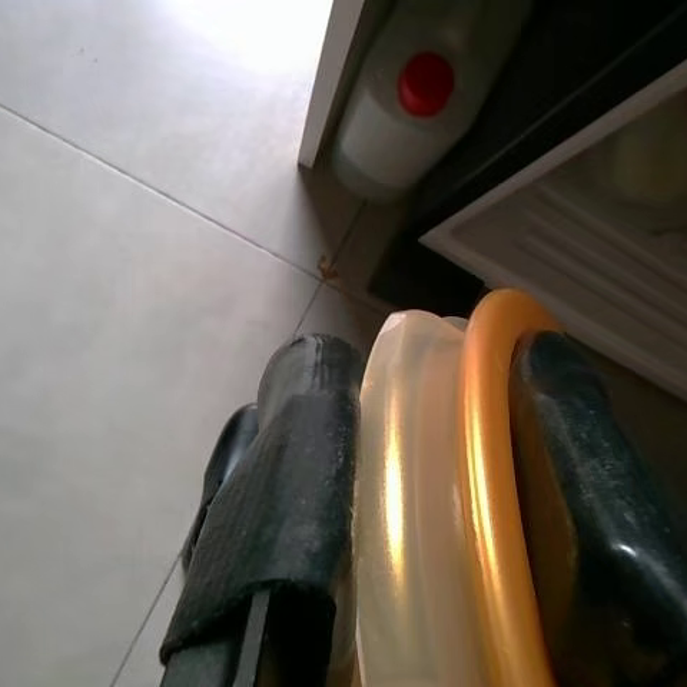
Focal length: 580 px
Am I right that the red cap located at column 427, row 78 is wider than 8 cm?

No.

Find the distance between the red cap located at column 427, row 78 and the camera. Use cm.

~41.4 cm.

